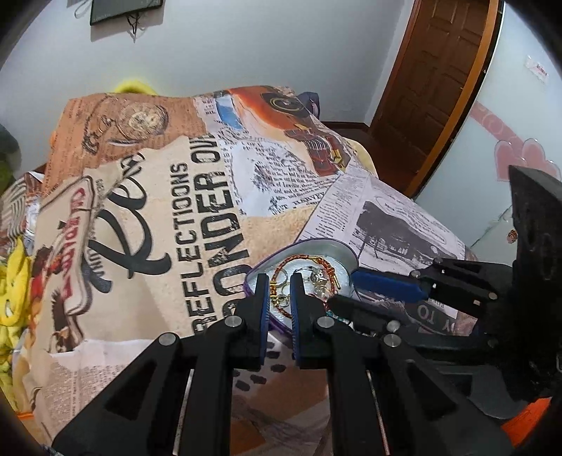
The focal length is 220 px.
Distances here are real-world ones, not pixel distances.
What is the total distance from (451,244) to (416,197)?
107.3 centimetres

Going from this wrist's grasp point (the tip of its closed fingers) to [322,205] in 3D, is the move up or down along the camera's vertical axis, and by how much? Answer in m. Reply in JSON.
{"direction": "up", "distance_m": 0.061}

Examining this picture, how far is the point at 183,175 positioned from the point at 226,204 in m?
0.071

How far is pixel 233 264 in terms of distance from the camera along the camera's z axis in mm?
201

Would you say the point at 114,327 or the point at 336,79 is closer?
the point at 114,327

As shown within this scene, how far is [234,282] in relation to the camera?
7.57 inches

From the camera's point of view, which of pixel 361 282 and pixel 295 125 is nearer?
pixel 361 282

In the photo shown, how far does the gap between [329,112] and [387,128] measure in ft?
1.930

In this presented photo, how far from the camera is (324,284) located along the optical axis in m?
0.174

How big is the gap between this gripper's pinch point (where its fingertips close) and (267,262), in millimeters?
46

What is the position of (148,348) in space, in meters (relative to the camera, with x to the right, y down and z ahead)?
(-0.049, 0.044, 0.058)

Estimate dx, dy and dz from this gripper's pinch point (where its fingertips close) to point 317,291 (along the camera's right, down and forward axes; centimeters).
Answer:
(2.9, 1.8, 3.9)

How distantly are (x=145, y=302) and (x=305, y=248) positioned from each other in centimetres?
14.9

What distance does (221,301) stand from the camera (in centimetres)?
17.7

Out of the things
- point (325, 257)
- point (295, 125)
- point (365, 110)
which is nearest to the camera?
point (325, 257)

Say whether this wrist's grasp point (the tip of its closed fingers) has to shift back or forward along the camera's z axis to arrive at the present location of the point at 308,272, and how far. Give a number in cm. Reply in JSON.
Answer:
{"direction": "forward", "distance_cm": 5.1}

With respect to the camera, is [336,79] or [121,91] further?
[336,79]

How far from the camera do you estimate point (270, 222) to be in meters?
0.235

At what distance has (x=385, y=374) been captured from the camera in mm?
54

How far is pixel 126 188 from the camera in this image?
21.0 cm

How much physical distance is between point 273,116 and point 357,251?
47.4 centimetres

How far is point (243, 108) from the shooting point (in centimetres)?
54.2

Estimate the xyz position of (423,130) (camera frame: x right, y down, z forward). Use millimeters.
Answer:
(1190, -809, 1404)

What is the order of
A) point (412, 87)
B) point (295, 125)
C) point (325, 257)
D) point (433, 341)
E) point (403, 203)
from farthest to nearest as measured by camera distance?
point (412, 87) → point (295, 125) → point (403, 203) → point (325, 257) → point (433, 341)

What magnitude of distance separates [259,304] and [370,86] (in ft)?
7.235

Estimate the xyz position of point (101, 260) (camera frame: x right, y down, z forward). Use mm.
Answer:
(-168, 32, 148)

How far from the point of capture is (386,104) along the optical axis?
1640 millimetres
